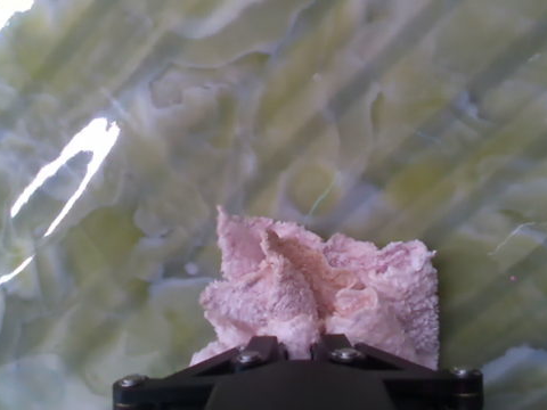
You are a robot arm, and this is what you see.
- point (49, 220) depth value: 0.292 m
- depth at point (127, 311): 0.292 m
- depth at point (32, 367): 0.311 m
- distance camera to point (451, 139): 0.239 m
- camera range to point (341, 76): 0.245 m
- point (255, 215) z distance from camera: 0.266 m
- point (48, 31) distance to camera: 0.274 m
